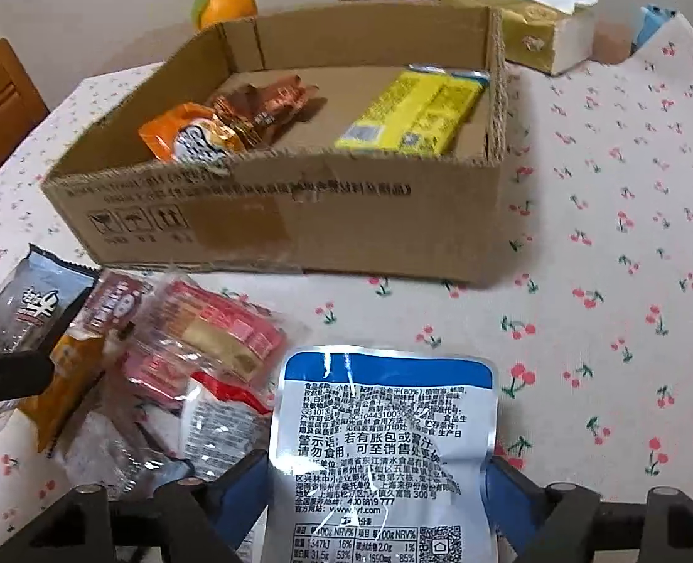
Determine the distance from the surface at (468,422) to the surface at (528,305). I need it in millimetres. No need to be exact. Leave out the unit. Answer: 110
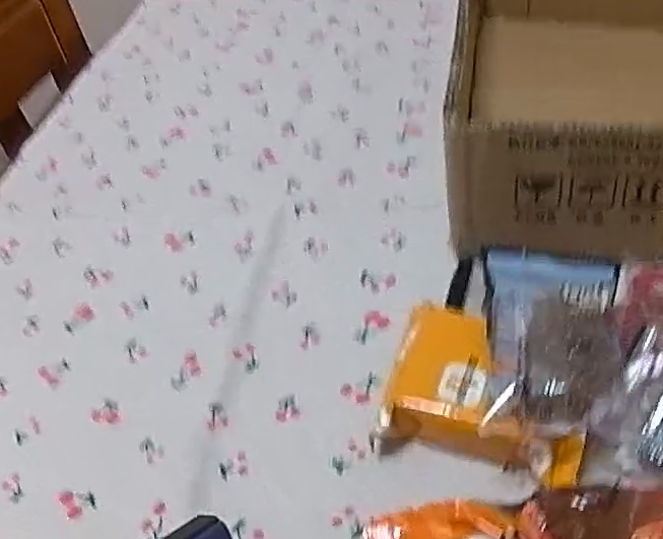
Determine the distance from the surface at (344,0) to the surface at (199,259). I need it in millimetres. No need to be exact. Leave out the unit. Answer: 304
